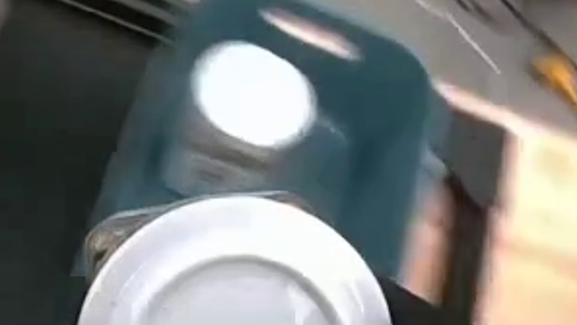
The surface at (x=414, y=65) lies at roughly 36.3 cm from the camera.
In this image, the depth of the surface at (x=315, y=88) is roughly 38.9 cm.
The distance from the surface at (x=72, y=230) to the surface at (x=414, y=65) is 20.9 cm.
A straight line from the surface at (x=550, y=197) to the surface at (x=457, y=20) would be 97.4 cm long.
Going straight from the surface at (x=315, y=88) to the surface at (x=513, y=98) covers 102.7 cm.
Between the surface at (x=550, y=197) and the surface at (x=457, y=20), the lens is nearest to the surface at (x=550, y=197).
